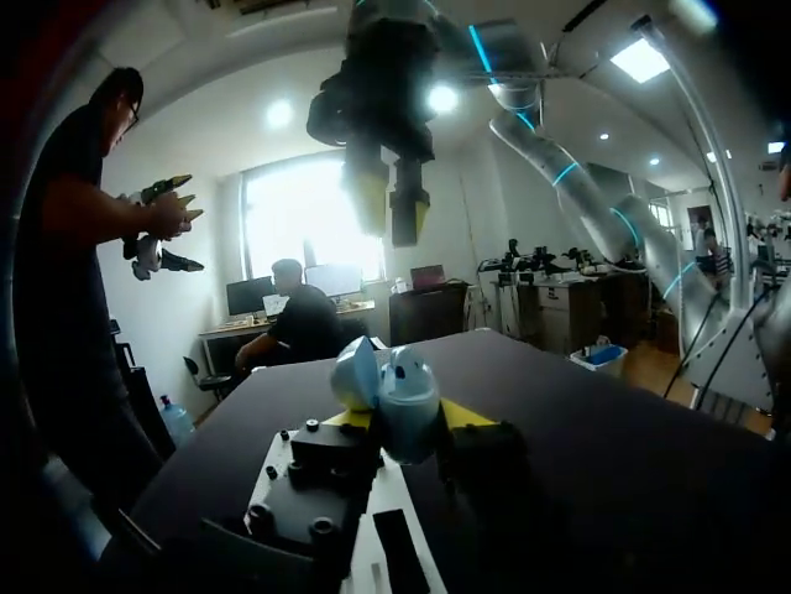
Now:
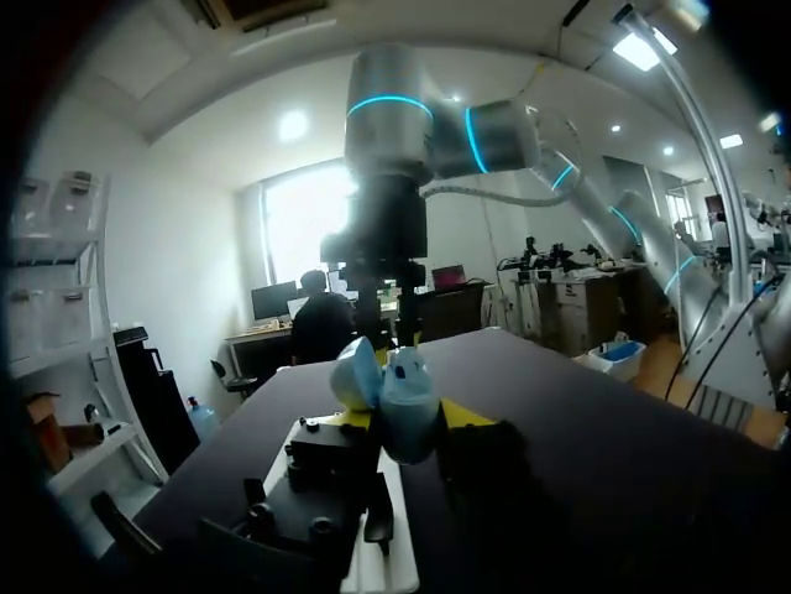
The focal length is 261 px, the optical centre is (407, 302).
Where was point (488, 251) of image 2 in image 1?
[468, 252]
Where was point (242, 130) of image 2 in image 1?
[227, 117]
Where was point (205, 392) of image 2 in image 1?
[178, 391]
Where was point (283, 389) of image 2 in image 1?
[264, 388]
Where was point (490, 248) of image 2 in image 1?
[469, 248]
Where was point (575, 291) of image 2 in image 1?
[557, 294]
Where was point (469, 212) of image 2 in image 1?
[450, 212]
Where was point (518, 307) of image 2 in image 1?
[497, 309]
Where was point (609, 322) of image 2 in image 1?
[592, 326]
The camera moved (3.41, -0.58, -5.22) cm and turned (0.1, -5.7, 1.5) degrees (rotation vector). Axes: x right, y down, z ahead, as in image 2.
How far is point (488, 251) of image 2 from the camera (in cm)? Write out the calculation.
Match in image 1: (468, 252)
Lens distortion: small
With the camera's turn undone = (468, 252) rotated by (-0.1, 5.7, -1.5) degrees = (495, 249)
Parallax in x = 495 − 488 = 7 px, too small to triangulate
Depth ≈ 296.1 cm
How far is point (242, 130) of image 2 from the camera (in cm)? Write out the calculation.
Match in image 1: (227, 117)
Lens distortion: too large to triangulate
Depth ≈ 154.7 cm
